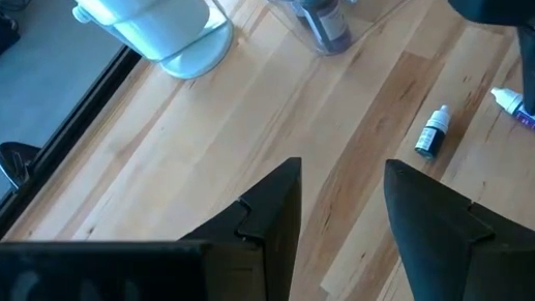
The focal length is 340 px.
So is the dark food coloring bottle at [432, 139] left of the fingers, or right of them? right
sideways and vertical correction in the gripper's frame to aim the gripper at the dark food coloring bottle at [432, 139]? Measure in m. right by 0.085, down by 0.058
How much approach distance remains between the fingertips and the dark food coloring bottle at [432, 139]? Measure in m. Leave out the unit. 0.163
